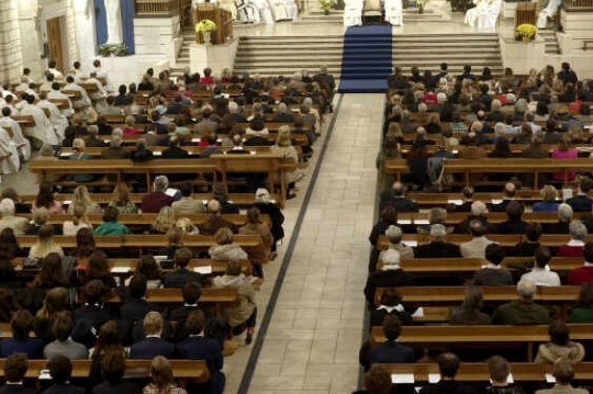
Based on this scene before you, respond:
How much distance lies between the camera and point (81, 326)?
7.39m

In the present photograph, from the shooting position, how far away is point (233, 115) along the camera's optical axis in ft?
49.0

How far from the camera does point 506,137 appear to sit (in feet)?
41.9

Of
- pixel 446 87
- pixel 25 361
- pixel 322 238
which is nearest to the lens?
pixel 25 361

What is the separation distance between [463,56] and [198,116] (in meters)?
10.2

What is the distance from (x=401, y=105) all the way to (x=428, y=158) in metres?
3.90

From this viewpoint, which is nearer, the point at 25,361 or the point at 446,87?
the point at 25,361

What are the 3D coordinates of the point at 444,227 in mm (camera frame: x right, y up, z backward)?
(1460, -300, -9075)

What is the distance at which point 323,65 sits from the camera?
23637 mm

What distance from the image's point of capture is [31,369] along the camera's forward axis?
22.8 feet

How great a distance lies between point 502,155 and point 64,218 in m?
5.62

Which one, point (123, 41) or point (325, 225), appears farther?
point (123, 41)

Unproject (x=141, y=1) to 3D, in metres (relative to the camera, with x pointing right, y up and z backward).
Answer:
(-4.23, 5.34, -25.12)

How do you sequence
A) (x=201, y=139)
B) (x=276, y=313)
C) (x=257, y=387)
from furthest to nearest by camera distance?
(x=201, y=139) → (x=276, y=313) → (x=257, y=387)

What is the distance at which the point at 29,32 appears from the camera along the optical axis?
20681 mm

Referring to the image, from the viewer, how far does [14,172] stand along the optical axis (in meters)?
16.0

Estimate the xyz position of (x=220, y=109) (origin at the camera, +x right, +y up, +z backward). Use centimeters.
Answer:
(-130, 152, -1592)

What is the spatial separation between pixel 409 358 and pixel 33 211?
5.13 m

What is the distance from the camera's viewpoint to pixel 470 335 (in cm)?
717

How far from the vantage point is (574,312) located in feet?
23.7

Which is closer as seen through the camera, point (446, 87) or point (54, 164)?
point (54, 164)

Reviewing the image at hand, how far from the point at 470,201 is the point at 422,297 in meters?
2.93

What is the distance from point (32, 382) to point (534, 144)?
24.8ft
